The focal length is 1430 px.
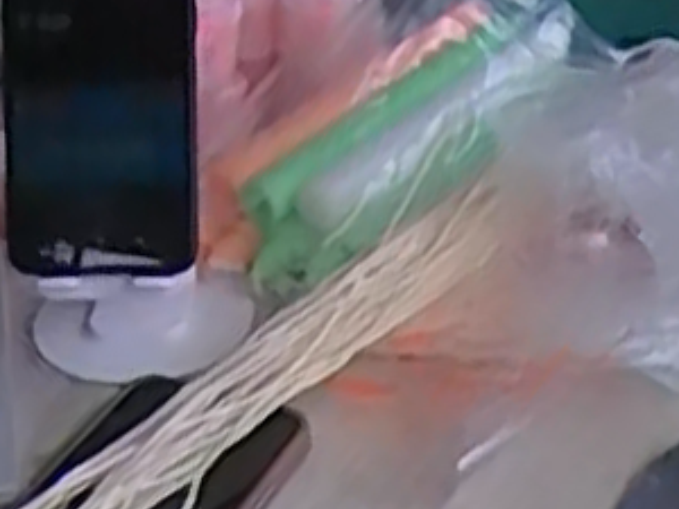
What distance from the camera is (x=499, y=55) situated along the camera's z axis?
2.346ft

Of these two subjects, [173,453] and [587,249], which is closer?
[173,453]

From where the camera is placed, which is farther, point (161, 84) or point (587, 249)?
point (587, 249)

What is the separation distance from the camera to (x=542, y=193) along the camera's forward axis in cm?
59.5

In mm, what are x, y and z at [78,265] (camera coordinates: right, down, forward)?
(-99, 4, 539)

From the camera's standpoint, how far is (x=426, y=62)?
0.67 meters

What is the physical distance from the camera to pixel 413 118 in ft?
2.15

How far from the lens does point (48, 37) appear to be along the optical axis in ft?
1.80

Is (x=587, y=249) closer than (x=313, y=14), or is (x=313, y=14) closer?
(x=587, y=249)

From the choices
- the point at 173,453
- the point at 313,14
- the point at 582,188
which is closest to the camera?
the point at 173,453

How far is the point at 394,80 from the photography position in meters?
0.67

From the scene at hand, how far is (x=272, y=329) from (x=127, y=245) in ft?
0.21

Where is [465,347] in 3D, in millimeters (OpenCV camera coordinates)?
(49, 37, 570)

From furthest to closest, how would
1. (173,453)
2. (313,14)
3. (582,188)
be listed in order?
(313,14) → (582,188) → (173,453)

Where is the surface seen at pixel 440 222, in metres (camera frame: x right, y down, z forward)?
(0.041, -0.013, 0.598)

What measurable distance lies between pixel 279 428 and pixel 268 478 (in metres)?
0.02

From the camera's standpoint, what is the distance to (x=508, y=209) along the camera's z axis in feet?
1.98

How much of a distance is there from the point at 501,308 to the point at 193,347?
135mm

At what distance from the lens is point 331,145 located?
0.64 metres

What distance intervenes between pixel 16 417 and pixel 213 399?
95mm

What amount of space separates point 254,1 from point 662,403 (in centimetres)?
29.1

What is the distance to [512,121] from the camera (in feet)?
1.95

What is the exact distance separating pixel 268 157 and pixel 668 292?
0.629 ft
